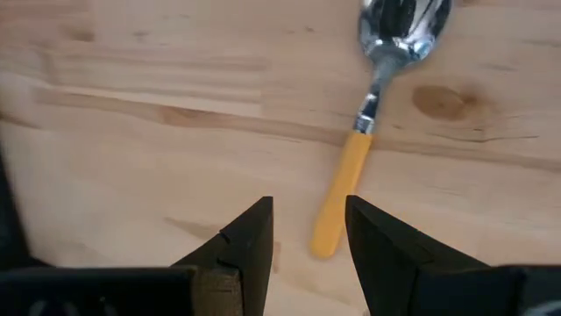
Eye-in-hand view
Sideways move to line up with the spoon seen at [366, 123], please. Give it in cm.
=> Something like 3.7 centimeters to the right.
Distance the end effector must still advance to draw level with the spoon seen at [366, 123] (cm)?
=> The spoon seen at [366, 123] is 6.7 centimeters ahead.
